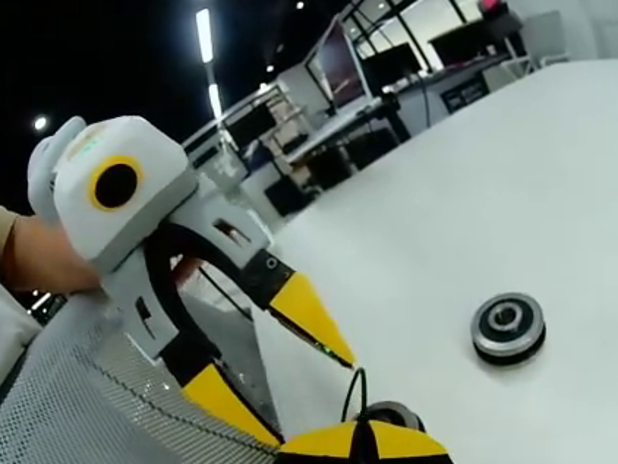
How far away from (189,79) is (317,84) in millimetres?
2244

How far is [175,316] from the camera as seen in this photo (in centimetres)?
14.4

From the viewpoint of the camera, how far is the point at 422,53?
3397mm

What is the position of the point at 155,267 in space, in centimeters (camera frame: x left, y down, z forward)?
(8.8, 1.7, 16.1)

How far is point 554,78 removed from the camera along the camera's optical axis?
563mm

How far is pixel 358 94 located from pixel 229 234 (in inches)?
26.68

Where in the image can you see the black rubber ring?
(355, 393)

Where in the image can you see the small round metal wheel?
(391, 416)

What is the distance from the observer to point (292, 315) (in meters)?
0.138

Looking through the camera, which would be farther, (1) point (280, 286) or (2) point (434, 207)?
(2) point (434, 207)

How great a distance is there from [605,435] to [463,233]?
21.4 cm

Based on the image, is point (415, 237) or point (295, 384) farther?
point (415, 237)

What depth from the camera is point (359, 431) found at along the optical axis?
3.34 inches

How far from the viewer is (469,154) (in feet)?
1.341

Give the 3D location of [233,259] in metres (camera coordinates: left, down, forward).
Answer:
(0.038, 0.013, 0.151)

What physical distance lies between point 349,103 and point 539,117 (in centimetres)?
52.8

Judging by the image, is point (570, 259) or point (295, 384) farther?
point (295, 384)

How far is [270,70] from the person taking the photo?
473.4 cm

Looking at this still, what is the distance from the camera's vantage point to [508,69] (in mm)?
1739
